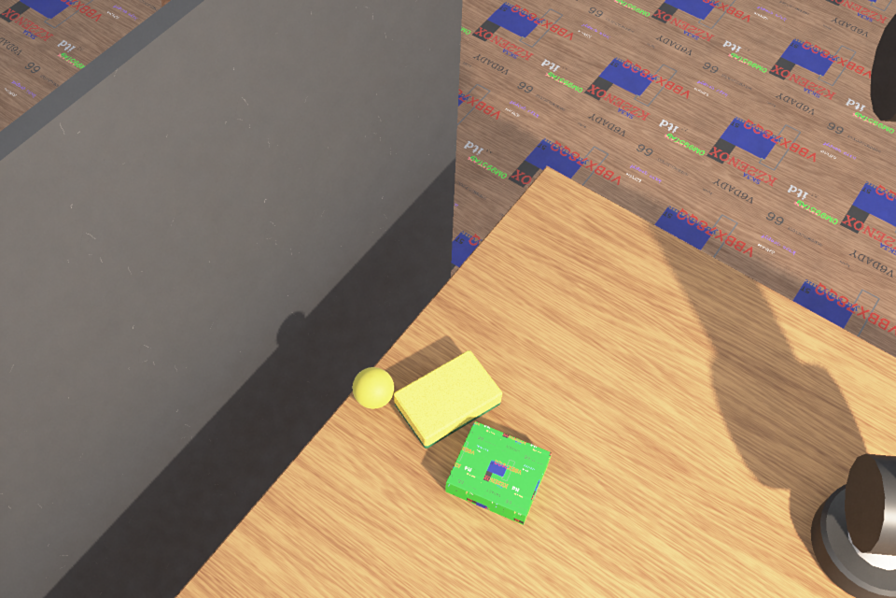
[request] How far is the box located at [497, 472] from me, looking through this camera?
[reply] 935 millimeters
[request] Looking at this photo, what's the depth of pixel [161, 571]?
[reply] 1200 millimeters
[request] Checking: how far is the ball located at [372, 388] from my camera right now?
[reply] 967 millimeters
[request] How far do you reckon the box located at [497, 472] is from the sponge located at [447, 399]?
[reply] 93 millimeters
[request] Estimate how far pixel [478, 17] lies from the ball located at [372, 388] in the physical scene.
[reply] 1446 millimeters
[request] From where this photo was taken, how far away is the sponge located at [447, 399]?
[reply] 977 millimeters
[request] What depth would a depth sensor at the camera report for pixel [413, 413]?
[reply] 968 millimeters
